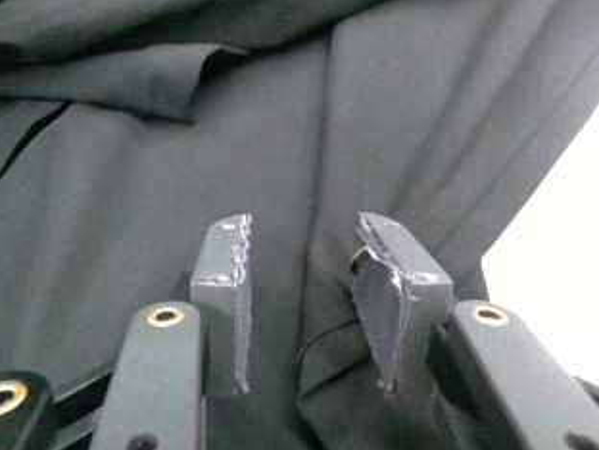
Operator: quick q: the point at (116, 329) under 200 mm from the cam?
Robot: Yes.
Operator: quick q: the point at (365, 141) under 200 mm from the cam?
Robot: Yes.
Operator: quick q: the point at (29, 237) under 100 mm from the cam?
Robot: No.
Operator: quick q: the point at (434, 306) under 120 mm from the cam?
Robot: Yes.
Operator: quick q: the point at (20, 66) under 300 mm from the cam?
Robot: Yes.
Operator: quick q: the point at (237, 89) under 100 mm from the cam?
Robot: No.
